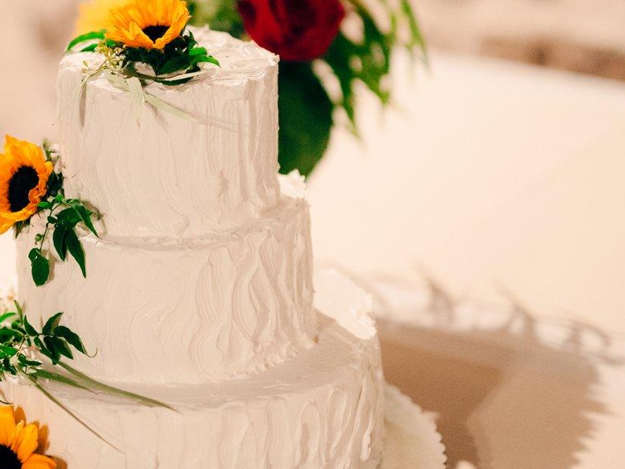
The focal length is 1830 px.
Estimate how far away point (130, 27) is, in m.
1.224
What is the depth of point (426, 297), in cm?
162.7
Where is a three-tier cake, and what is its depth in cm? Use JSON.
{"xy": [201, 315], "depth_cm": 122.5}
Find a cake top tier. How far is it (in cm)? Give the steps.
Pixel: (174, 145)
Opposite edges: (62, 158), (277, 131)
Apparent span = √((277 − 62)² + (158 − 131)²) = 217 px
Actual span ≈ 14.5 cm
Distance from the camera = focal length × actual span / apparent span = 1830 × 14.5 / 217 = 122.3 cm
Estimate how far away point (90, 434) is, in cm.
121.2
